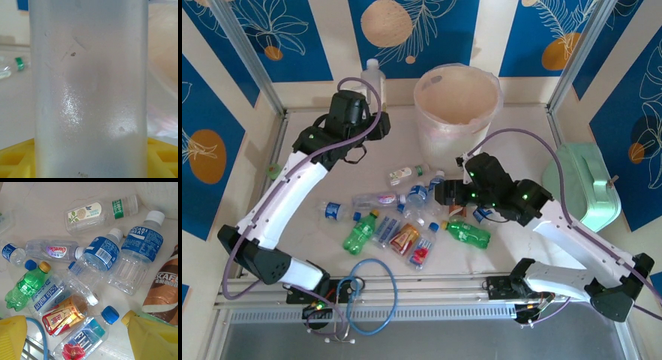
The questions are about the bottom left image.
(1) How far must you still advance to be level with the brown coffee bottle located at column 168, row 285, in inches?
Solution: 5
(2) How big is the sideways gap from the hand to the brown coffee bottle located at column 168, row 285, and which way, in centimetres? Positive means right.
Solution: 14
